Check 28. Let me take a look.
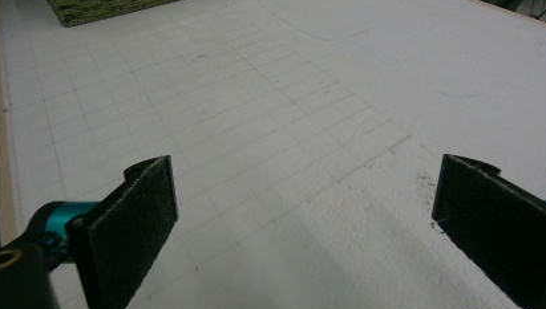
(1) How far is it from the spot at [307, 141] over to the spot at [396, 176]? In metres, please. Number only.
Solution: 0.062
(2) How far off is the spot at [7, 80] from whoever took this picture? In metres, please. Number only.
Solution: 0.254
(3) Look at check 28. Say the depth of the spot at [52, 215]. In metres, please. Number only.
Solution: 0.069
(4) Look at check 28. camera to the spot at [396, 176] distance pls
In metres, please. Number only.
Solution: 0.181
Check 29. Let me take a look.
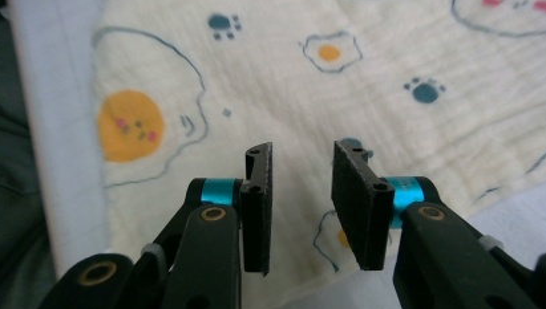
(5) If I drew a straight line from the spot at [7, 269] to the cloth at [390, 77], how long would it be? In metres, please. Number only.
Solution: 0.305
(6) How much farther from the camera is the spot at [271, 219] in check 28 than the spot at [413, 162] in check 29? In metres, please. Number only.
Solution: 0.041
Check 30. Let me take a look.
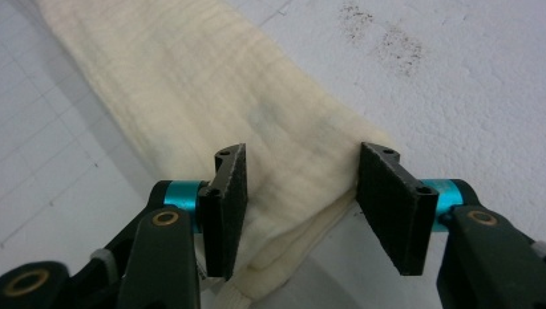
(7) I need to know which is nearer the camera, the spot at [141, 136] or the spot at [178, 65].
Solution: spot at [141, 136]
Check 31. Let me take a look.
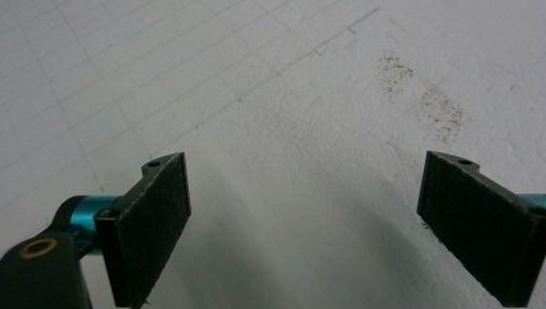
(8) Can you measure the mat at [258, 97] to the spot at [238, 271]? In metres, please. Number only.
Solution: 0.077
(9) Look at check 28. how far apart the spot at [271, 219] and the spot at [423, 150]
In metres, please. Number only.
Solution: 0.115
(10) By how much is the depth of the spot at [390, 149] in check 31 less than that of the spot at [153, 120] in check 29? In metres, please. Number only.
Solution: 0.023
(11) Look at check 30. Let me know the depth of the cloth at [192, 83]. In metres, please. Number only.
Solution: 0.141
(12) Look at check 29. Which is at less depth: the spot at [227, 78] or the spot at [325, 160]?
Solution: spot at [325, 160]
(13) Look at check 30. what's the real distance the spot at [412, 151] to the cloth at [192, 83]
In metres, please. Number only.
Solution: 0.104
